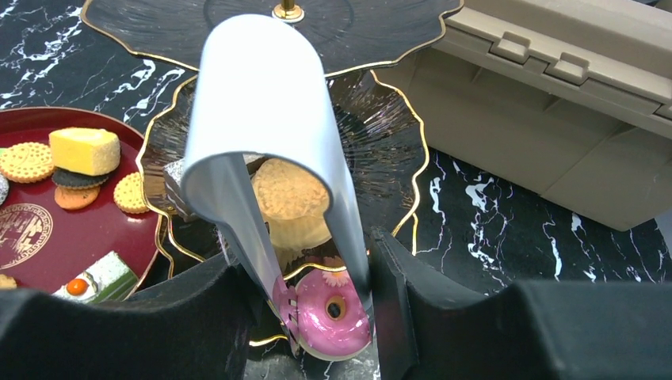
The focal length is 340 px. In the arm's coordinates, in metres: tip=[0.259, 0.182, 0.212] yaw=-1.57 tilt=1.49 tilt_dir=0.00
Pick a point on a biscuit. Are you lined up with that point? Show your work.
Biscuit: at (26, 164)
Where the gripper would land if lowered vertically: (318, 234)
Error right in the picture ≈ -0.297 m
Error up in the picture ≈ 0.158 m
Picture right, in the arm's axes = (cos(yaw), sin(yaw)) = (cos(-1.57), sin(-1.57)) = (0.001, -1.000)
Picture up, in the arm's axes = (-sin(yaw), cos(yaw)) = (1.000, 0.001)
Move = error right × picture right + error up × picture up = -0.297 × (0.001, -1.000) + 0.158 × (1.000, 0.001) = (0.158, 0.297) m
Goal = tip + move = (0.259, 0.182) + (0.158, 0.297) = (0.417, 0.479) m
Distance to move = √(0.158² + 0.297²) = 0.336 m
Lined up (within 0.02 m)? 0.336 ≥ 0.02, so no
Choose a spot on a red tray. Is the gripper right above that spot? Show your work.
Red tray: at (92, 231)
Where the gripper would land if lowered vertically: (318, 234)
Error right in the picture ≈ -0.217 m
Error up in the picture ≈ 0.094 m
Picture right, in the arm's axes = (cos(yaw), sin(yaw)) = (cos(-1.57), sin(-1.57)) = (0.001, -1.000)
Picture up, in the arm's axes = (-sin(yaw), cos(yaw)) = (1.000, 0.001)
Move = error right × picture right + error up × picture up = -0.217 × (0.001, -1.000) + 0.094 × (1.000, 0.001) = (0.094, 0.217) m
Goal = tip + move = (0.259, 0.182) + (0.094, 0.217) = (0.353, 0.399) m
Distance to move = √(0.094² + 0.217²) = 0.236 m
Lined up (within 0.02 m)? 0.236 ≥ 0.02, so no
